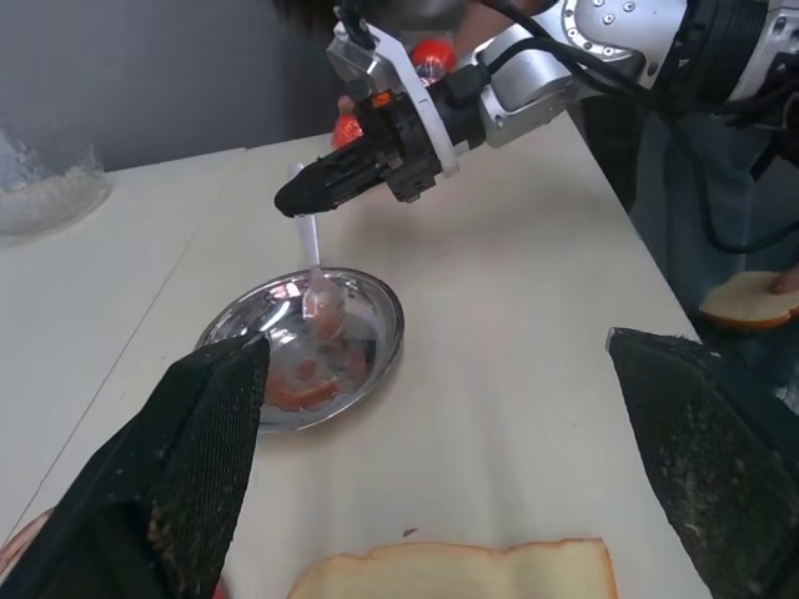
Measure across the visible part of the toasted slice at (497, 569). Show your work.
Real span ≈ 12.5 cm
Edges: (308, 569), (611, 569)
Span in pixels = 611 - 308 = 303 px
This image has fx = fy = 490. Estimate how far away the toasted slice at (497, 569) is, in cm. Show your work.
Depth = focal length · real span / span in pixels = 490 · 12.5 / 303 = 20.2 cm
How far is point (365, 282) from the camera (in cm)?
33.1
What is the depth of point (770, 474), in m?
0.060
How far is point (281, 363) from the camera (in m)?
0.323
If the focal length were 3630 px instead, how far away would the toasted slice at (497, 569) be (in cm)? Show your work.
Depth = focal length · real span / span in pixels = 3630 · 12.5 / 303 = 149.8 cm
